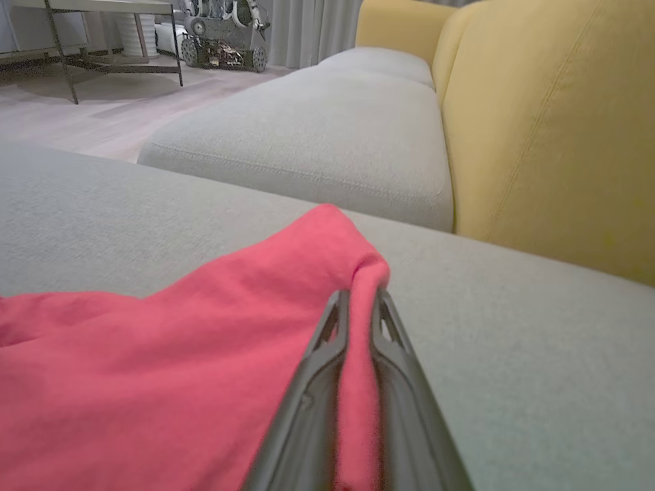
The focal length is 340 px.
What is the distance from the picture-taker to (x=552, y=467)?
0.504ft

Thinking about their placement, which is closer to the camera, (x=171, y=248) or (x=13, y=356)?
(x=13, y=356)

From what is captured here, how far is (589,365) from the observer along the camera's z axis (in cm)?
21.3

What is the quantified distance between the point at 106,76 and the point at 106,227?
2.73 metres

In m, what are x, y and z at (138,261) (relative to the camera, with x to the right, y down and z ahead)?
(-0.137, 0.012, 0.257)

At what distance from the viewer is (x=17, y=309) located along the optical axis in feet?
0.51

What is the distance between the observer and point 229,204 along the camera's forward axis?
0.36 m

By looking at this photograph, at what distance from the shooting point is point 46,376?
0.389 ft

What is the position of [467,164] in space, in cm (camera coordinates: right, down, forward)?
(25.3, -14.6, 60.2)

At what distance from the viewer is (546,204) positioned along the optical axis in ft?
1.40

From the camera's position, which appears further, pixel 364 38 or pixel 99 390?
pixel 364 38

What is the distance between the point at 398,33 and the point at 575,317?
8.859ft

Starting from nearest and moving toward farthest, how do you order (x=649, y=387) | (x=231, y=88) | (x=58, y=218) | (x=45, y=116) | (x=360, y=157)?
1. (x=649, y=387)
2. (x=58, y=218)
3. (x=360, y=157)
4. (x=45, y=116)
5. (x=231, y=88)

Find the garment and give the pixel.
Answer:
(157, 362)

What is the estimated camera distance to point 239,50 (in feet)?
9.99

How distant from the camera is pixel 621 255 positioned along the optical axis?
1.408 feet

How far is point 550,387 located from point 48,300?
279 millimetres

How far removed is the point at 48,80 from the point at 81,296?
2.78m
